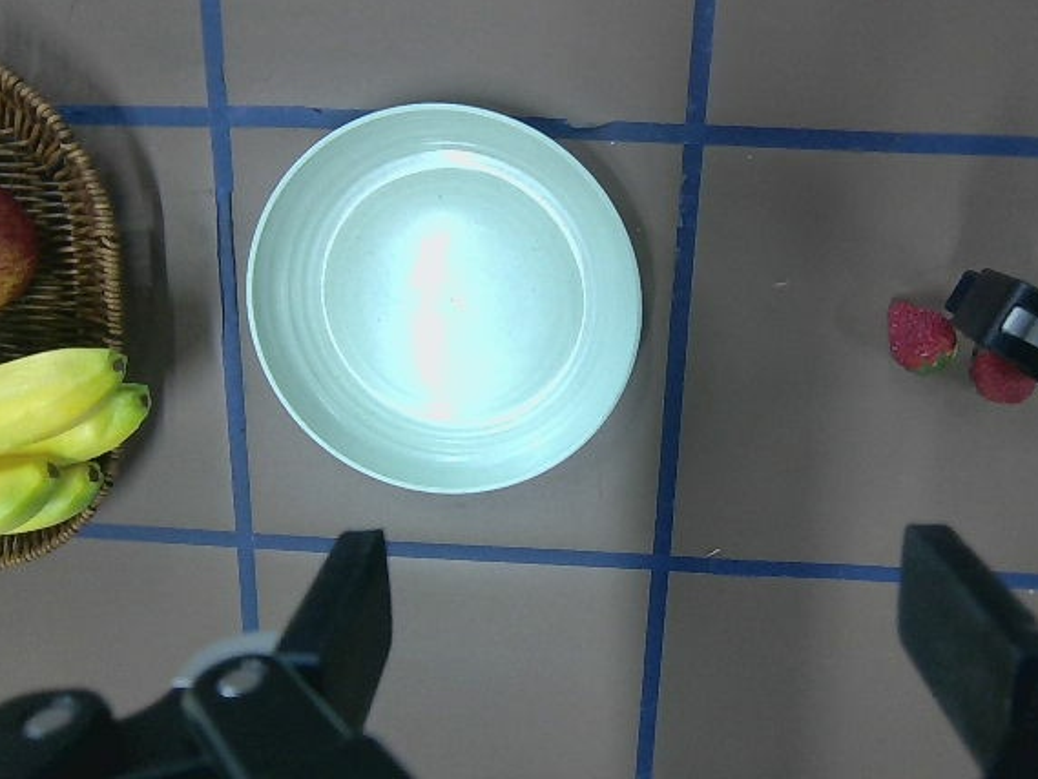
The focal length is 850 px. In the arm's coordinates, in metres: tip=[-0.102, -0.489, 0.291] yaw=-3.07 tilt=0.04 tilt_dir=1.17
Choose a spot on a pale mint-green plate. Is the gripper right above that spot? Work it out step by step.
Pale mint-green plate: pixel (444, 281)
Where the gripper would land: (626, 287)
Error right in the picture ≈ -0.092 m
Error up in the picture ≈ 0.002 m
Picture right, in the arm's axes = (cos(yaw), sin(yaw)) = (cos(-3.07), sin(-3.07)) = (-0.997, -0.072)
Picture up, in the arm's axes = (-sin(yaw), cos(yaw)) = (0.072, -0.997)
Move = error right × picture right + error up × picture up = -0.092 × (-0.997, -0.072) + 0.002 × (0.072, -0.997) = (0.092, 0.005) m
New position = tip + move = (-0.102, -0.489) + (0.092, 0.005) = (-0.010, -0.484) m
Length of the move = √(0.092² + 0.005²) = 0.092 m
Lined up (within 0.02 m)? 0.092 ≥ 0.02, so no
